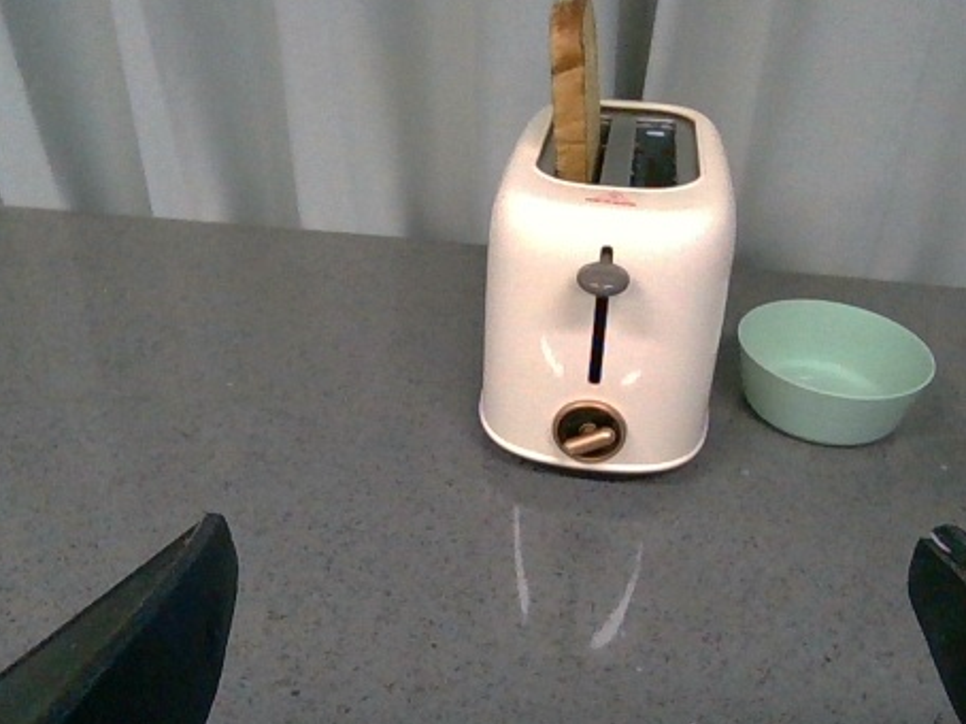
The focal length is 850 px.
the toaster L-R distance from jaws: Right: 4.5 cm
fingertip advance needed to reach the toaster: 28.5 cm
